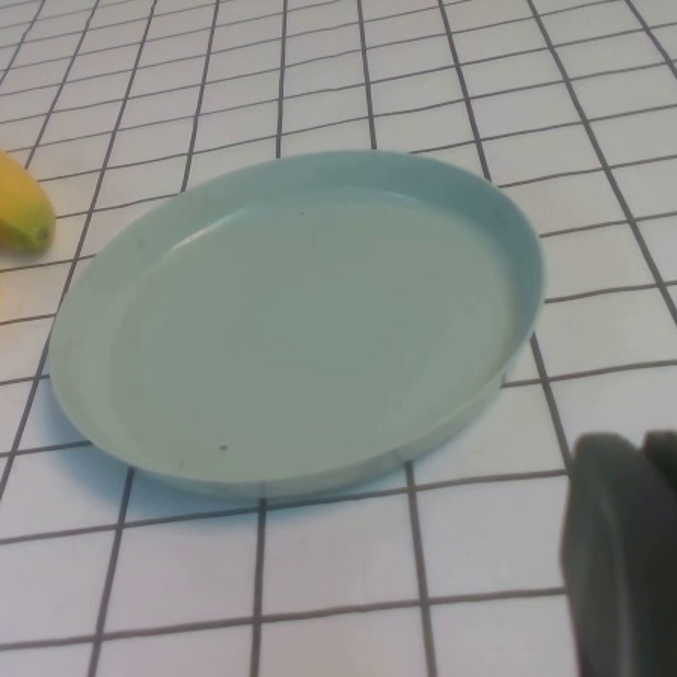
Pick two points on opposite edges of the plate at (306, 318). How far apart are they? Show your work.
Actual size ≈ 18.0 cm
Edges: (53, 387), (541, 265)
Size in the image = √((541 − 53)² + (387 − 265)²) = 503 px
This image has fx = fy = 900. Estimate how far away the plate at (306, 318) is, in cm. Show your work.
Distance from the camera = focal length × actual size ÷ size in the image = 900 × 18.0 ÷ 503 = 32.2 cm
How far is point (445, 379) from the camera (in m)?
0.305
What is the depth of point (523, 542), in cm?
25.6
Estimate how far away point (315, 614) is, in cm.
25.2
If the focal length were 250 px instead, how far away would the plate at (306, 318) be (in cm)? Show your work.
Distance from the camera = focal length × actual size ÷ size in the image = 250 × 18.0 ÷ 503 = 8.9 cm
